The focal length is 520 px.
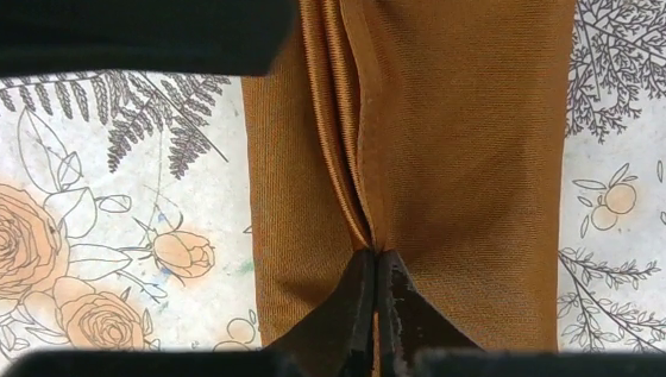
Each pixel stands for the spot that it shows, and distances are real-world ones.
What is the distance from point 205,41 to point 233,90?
8.1cm

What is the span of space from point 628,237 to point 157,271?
0.492 feet

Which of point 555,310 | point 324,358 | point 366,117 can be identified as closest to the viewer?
point 324,358

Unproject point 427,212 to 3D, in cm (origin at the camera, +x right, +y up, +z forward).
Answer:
(2.8, -0.7, 14.9)

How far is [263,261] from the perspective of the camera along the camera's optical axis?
160 mm

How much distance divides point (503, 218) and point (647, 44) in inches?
2.49

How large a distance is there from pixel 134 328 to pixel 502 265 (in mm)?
121

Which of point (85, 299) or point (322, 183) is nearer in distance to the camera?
point (322, 183)

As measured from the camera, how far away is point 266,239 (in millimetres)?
156

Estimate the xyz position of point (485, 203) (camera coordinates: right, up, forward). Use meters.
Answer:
(0.044, -0.004, 0.146)

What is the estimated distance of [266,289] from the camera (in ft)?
0.532

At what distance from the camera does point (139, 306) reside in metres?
0.172

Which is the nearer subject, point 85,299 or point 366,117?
point 366,117

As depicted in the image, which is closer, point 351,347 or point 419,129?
point 351,347

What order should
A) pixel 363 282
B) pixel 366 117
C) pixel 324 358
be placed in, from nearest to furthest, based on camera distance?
pixel 324 358 → pixel 363 282 → pixel 366 117

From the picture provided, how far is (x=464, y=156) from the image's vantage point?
0.144 m

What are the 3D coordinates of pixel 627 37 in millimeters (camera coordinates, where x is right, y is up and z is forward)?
(82, 42, 137)

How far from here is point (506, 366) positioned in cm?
3.3

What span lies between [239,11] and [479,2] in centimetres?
8.6

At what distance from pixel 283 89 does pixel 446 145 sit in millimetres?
48

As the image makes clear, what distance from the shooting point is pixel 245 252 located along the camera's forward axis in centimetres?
16.4

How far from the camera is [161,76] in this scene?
0.150m

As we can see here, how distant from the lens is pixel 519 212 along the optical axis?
145mm
